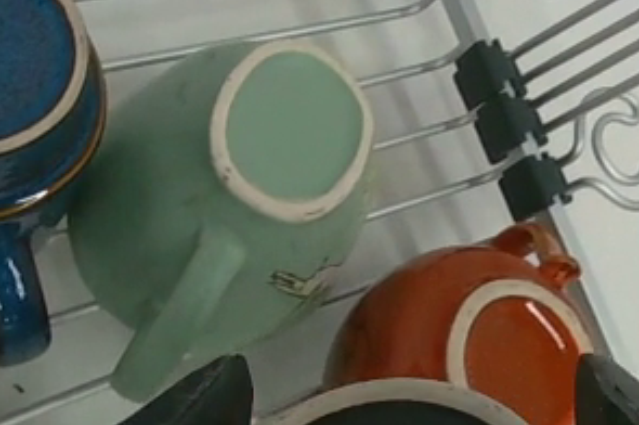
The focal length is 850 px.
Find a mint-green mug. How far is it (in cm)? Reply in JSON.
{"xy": [217, 213], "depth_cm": 20.3}
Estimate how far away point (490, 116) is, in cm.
30.6
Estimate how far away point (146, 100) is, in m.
0.224
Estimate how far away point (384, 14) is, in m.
0.327
